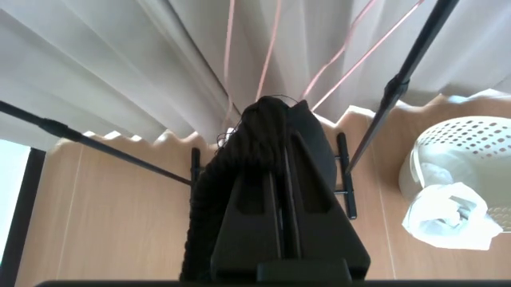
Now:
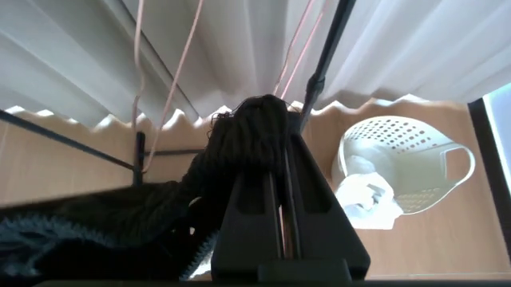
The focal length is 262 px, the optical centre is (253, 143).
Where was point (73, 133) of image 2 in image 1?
[136, 150]
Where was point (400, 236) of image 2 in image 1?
[494, 257]
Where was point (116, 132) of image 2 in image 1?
[173, 146]
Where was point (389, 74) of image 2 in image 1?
[465, 69]
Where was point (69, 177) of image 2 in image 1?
[133, 193]
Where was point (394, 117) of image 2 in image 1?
[477, 117]
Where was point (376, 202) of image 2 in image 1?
[464, 218]
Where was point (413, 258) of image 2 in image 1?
out of view
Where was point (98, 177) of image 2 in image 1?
[159, 193]
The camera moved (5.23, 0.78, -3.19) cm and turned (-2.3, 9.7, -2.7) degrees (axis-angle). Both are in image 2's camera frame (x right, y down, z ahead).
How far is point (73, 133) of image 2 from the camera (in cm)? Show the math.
In image 1: (136, 150)
Lens distortion: small
Without the rotation = (136, 150) rotated by (2.3, -9.7, 2.7) degrees = (78, 132)
Shift in x = 78 - 73 = 5 px, too small to triangulate
Depth by eye: about 141.4 cm
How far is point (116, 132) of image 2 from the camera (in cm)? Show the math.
In image 1: (173, 146)
Lens distortion: small
Without the rotation = (173, 146) rotated by (2.3, -9.7, 2.7) degrees = (121, 130)
Shift in x = 121 - 116 = 5 px, too small to triangulate
Depth by eye: about 140.5 cm
